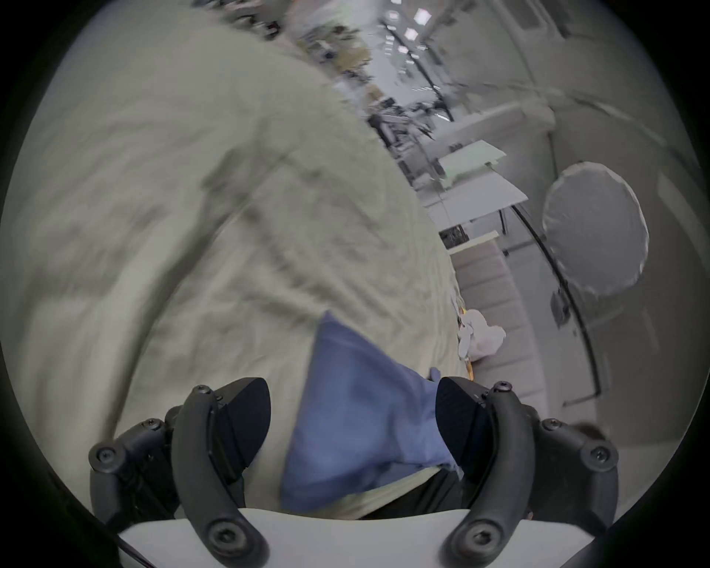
quick check: point (227, 349) or point (284, 250) closer to cam?
point (227, 349)
Find the depth of point (327, 152). Report lengths in centimeters. Leave out the unit.
28.4
Checking: how far is point (320, 392) from point (173, 338), in centimeters? Leave out the unit.
10.8
Estimate depth: point (369, 215). Report lengths in centimeters. Leave out the unit.
33.5
Determine whether point (320, 392) or point (210, 335) is closer to the camera.
point (210, 335)
Guess how far point (173, 338) is from the lens. Report lengths in centimeters. Leave out the unit.
7.3
